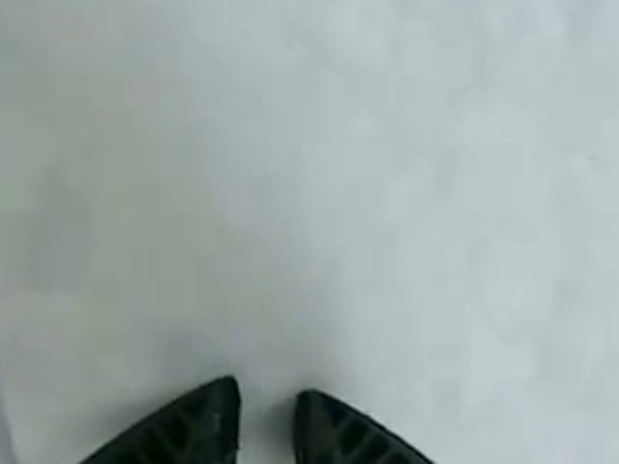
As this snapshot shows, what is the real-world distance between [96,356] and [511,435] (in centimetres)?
6.6

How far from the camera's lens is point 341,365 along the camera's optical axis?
0.146m

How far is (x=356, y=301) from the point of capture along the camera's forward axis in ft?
0.472

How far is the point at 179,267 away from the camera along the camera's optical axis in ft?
0.455

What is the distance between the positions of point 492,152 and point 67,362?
69 millimetres

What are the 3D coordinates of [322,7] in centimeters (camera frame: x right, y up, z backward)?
(0.2, 3.0, -13.3)

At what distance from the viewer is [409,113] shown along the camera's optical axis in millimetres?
138

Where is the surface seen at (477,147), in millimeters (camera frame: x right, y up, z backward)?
(24, 12, -141)

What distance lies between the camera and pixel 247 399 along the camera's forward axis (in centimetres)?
14.5

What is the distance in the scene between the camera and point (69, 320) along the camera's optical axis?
0.454 ft

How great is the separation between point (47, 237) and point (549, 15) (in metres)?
0.076

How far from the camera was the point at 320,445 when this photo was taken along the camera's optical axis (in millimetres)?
123

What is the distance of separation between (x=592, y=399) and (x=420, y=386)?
0.092 ft

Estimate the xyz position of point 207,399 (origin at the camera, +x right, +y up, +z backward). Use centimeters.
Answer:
(-1.4, -2.3, -13.0)

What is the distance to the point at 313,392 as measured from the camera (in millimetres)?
137

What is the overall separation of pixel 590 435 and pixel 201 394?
65 millimetres

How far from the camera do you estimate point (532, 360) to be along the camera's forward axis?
150 millimetres

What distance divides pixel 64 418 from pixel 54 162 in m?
0.038
